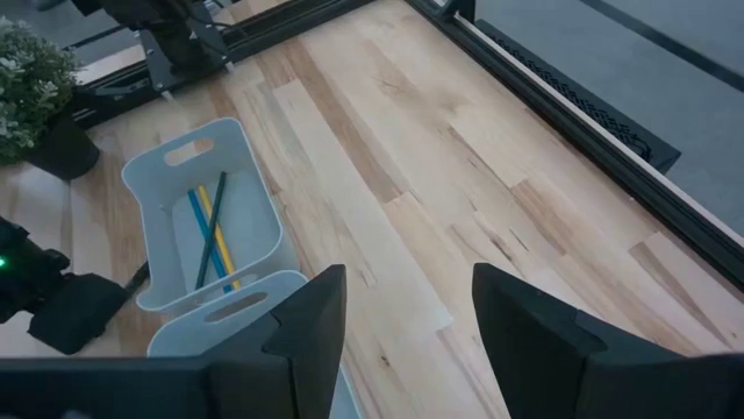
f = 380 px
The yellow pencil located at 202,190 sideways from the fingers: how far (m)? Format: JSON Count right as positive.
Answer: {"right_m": -0.223}
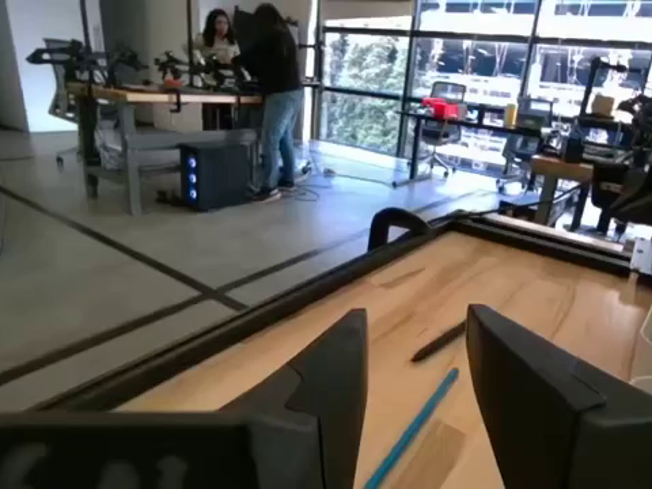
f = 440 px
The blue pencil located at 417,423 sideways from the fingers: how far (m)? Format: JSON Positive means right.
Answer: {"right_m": 0.022}
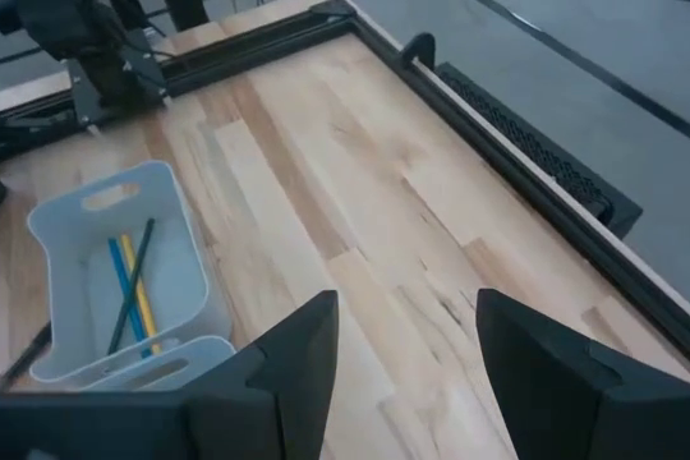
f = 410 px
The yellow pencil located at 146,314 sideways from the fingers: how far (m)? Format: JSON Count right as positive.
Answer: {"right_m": -0.227}
